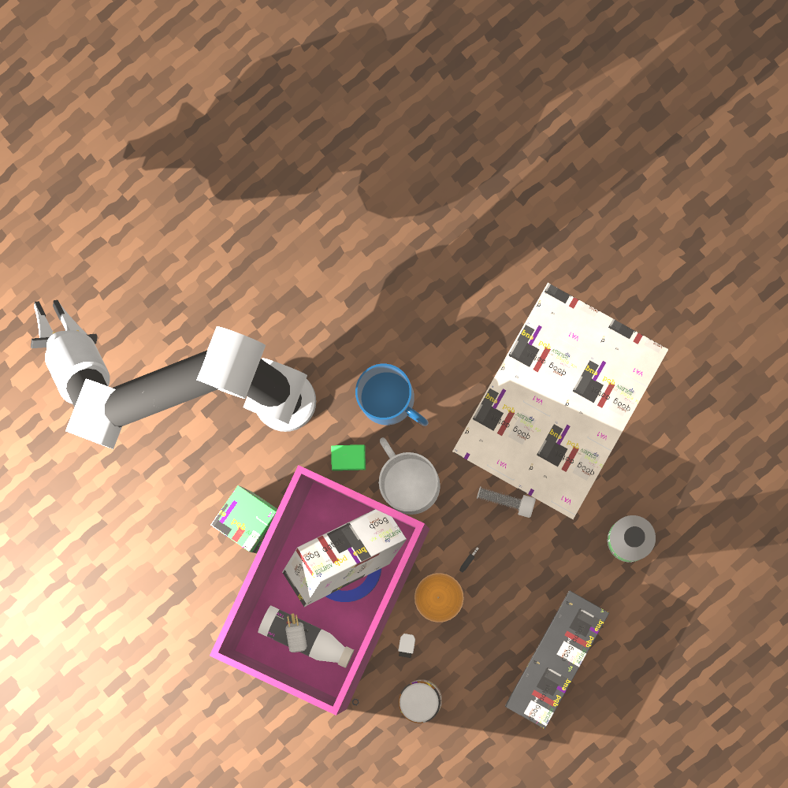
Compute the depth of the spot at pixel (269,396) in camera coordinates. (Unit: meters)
~3.45 m.

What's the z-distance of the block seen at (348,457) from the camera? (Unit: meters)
~3.69 m.

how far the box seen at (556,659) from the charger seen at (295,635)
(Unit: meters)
~0.39 m.

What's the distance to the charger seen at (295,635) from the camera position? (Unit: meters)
~3.62 m.

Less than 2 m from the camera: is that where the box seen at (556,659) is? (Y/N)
N.

